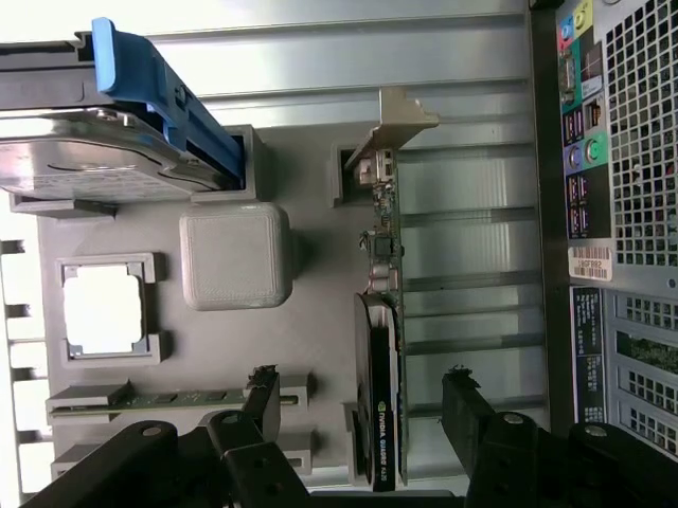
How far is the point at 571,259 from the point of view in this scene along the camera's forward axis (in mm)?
239

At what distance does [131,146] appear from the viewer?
12.3cm

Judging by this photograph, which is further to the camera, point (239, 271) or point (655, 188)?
point (655, 188)

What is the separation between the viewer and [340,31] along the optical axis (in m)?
0.254

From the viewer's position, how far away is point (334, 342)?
0.255m

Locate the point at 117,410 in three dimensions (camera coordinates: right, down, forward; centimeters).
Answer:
(-12.0, 8.2, 22.5)

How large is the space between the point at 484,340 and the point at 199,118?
20.5 centimetres

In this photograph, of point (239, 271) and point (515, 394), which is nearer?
point (239, 271)

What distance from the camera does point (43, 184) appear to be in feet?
0.566

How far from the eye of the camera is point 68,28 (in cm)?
25.6

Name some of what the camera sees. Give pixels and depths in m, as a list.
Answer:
- gpu (379,424): 0.180 m
- grey block (235,257): 0.112 m
- computer case (614,213): 0.200 m

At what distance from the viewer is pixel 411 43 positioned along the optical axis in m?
0.253

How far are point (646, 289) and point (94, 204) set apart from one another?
0.919 ft

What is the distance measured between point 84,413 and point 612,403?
0.980 ft

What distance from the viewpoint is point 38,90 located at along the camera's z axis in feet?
0.335

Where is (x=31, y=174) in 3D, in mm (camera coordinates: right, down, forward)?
(-112, -31, 150)

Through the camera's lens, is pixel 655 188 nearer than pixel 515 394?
Yes

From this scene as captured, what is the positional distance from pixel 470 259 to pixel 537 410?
0.103 meters
